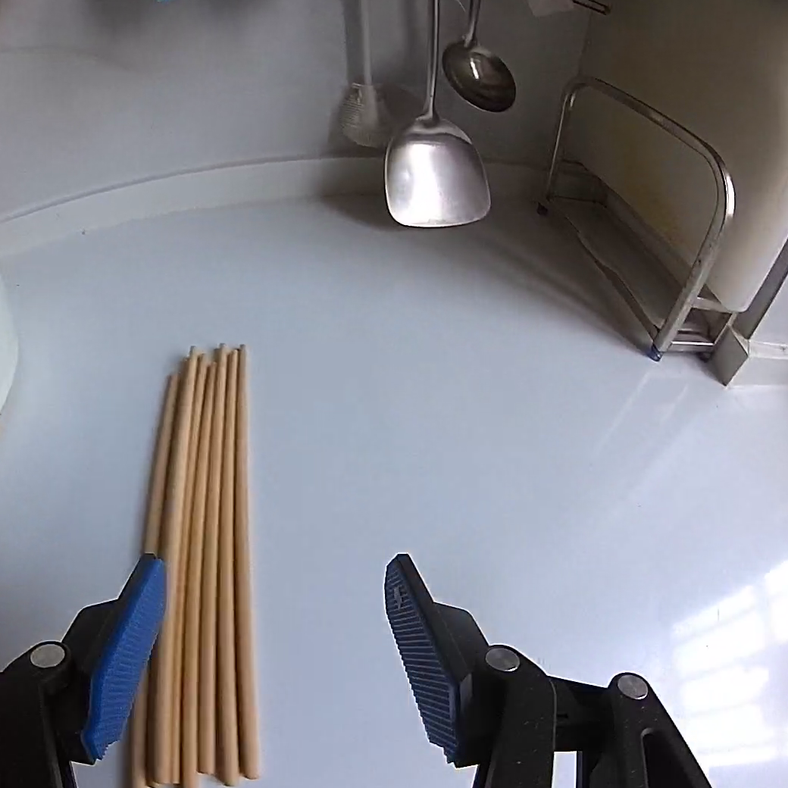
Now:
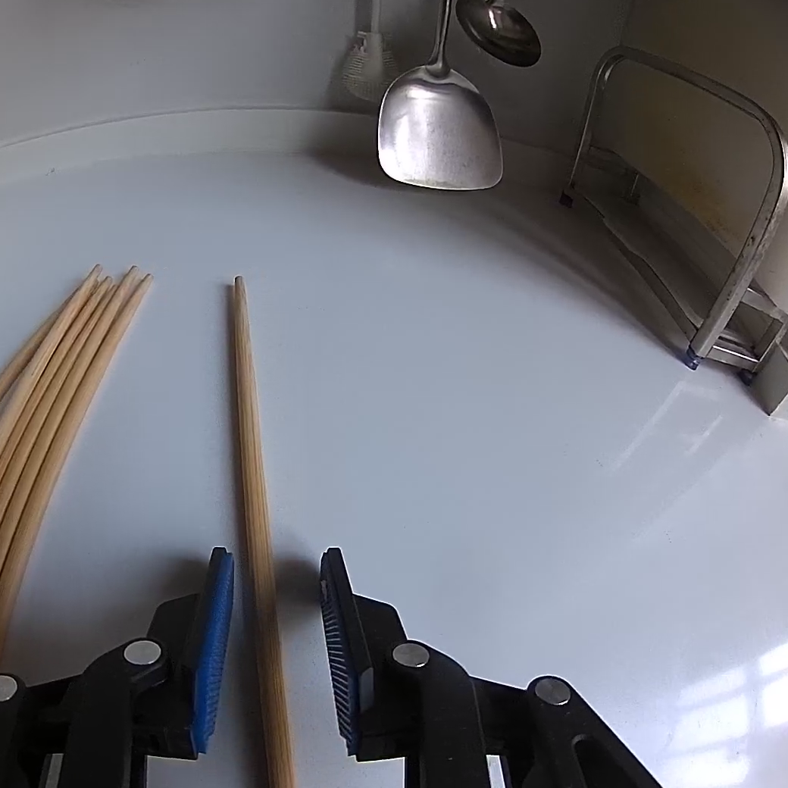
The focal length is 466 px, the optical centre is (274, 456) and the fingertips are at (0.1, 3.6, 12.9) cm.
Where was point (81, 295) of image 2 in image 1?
[191, 376]
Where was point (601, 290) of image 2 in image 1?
[578, 302]
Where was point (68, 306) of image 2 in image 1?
[185, 387]
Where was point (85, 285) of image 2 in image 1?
[190, 366]
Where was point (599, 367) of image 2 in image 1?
[580, 376]
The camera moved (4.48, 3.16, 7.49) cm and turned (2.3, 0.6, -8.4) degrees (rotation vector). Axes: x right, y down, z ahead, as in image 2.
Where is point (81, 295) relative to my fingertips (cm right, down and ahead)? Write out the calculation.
Match in image 1: (191, 376)
Lens distortion: too large to triangulate
Estimated depth ≈ 20.0 cm
Right of the camera ≈ -9.3 cm
Down from the camera ≈ -7.7 cm
From the fingertips = (right, down, depth) − fingertips = (-9.3, -7.7, 20.0) − (0.1, 3.6, 12.9) = (-9.4, -11.3, 7.1) cm
Is that point where the fingertips would close? no
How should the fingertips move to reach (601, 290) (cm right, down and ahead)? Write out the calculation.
Match in image 1: (578, 302)
Lens distortion: too large to triangulate
Estimated depth ≈ 22.6 cm
Right of the camera ≈ 20.6 cm
Down from the camera ≈ -10.4 cm
From the fingertips = (right, down, depth) − fingertips = (20.6, -10.4, 22.6) − (0.1, 3.6, 12.9) = (20.5, -14.0, 9.7) cm
Is that point where the fingertips would close? no
